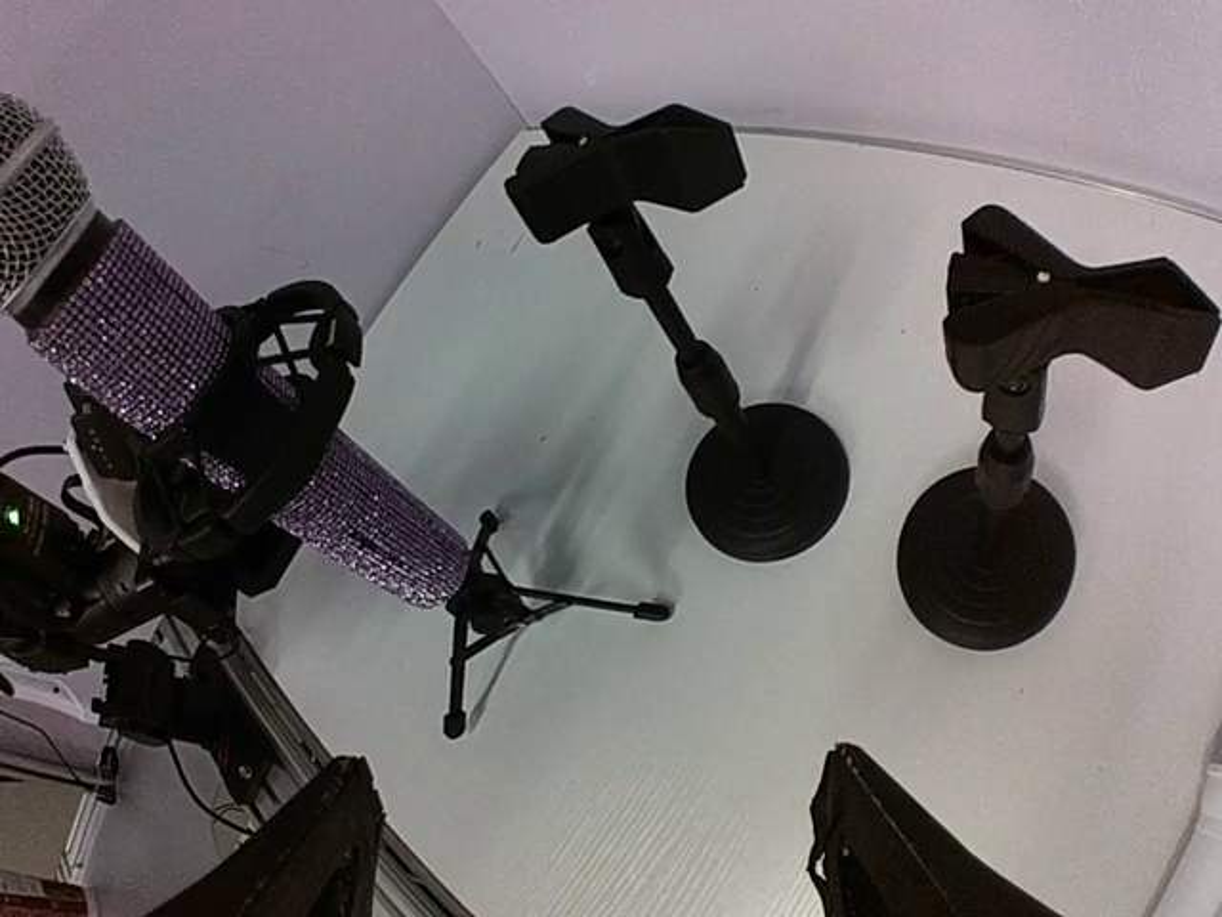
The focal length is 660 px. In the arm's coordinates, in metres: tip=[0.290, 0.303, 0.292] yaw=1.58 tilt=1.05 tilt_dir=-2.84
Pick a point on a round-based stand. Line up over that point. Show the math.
Round-based stand: pixel (986, 591)
Spot straight below the gripper: (835, 783)
Offset right in the image ~ 0.102 m
Offset up in the image ~ 0.090 m
Image right, in the arm's axes = (cos(yaw), sin(yaw)) = (cos(1.58), sin(1.58)) = (-0.009, 1.000)
Image up, in the arm's axes = (-sin(yaw), cos(yaw)) = (-1.000, -0.009)
Move = offset right * image right + offset up * image up = 0.102 * (-0.009, 1.000) + 0.090 * (-1.000, -0.009) = (-0.091, 0.101) m
New position = tip + move = (0.290, 0.303) + (-0.091, 0.101) = (0.199, 0.404) m
Distance to move = sqrt((-0.091)**2 + 0.101**2) = 0.136 m
Lined up before the move (within 0.02 m)? 0.136 >= 0.02, so no
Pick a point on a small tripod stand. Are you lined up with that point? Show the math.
Small tripod stand: pixel (485, 606)
Spot straight below the gripper: (835, 783)
Offset right in the image ~ -0.184 m
Offset up in the image ~ 0.117 m
Image right, in the arm's axes = (cos(yaw), sin(yaw)) = (cos(1.58), sin(1.58)) = (-0.009, 1.000)
Image up, in the arm's axes = (-sin(yaw), cos(yaw)) = (-1.000, -0.009)
Move = offset right * image right + offset up * image up = -0.184 * (-0.009, 1.000) + 0.117 * (-1.000, -0.009) = (-0.115, -0.185) m
New position = tip + move = (0.290, 0.303) + (-0.115, -0.185) = (0.175, 0.118) m
Distance to move = sqrt((-0.115)**2 + (-0.185)**2) = 0.218 m
Lined up (within 0.02 m)? 0.218 >= 0.02, so no
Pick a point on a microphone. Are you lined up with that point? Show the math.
Microphone: pixel (104, 310)
Spot straight below the gripper: (835, 783)
Offset right in the image ~ -0.102 m
Offset up in the image ~ 0.097 m
Image right, in the arm's axes = (cos(yaw), sin(yaw)) = (cos(1.58), sin(1.58)) = (-0.009, 1.000)
Image up, in the arm's axes = (-sin(yaw), cos(yaw)) = (-1.000, -0.009)
Move = offset right * image right + offset up * image up = -0.102 * (-0.009, 1.000) + 0.097 * (-1.000, -0.009) = (-0.096, -0.103) m
New position = tip + move = (0.290, 0.303) + (-0.096, -0.103) = (0.194, 0.200) m
Distance to move = sqrt((-0.096)**2 + (-0.103)**2) = 0.141 m
Lined up (within 0.02 m)? 0.141 >= 0.02, so no
